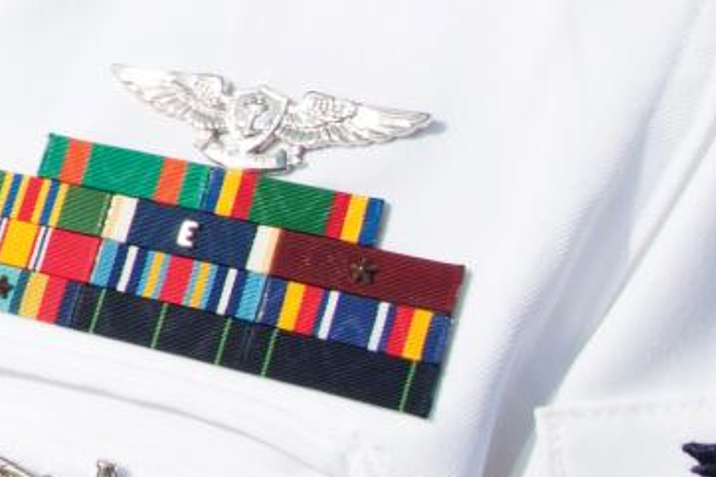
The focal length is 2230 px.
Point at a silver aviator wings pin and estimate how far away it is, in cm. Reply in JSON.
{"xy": [264, 119], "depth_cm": 46.6}
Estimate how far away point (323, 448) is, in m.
0.446
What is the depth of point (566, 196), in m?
0.445
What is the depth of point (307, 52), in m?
0.475
